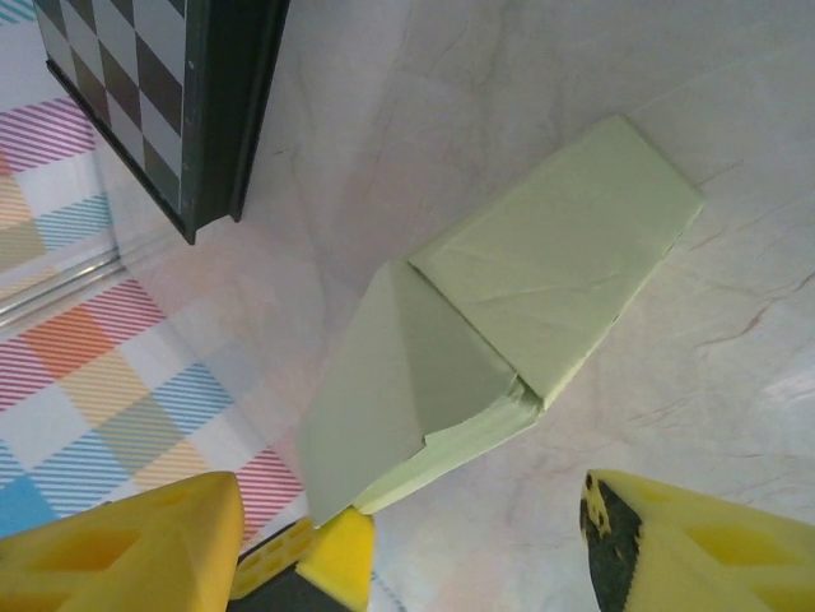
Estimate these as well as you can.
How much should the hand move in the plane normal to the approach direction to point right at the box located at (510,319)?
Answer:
right by 0.021 m and up by 0.024 m
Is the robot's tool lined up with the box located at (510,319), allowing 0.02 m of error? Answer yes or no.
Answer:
no
